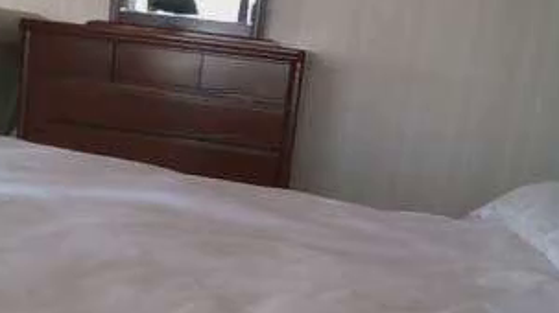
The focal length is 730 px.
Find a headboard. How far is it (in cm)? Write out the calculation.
Pixel: (181, 100)
Edges: (24, 81), (296, 117)
Size in the image = √((296 − 24)² + (117 − 81)²) = 274 px
Actual size ≈ 112.4 cm
Depth = focal length × actual size ÷ size in the image = 730 × 112.4 ÷ 274 = 299.5 cm
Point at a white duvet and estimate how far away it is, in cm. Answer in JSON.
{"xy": [259, 310], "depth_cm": 71.8}
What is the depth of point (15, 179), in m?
1.131
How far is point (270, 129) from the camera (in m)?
2.855
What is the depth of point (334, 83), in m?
3.249
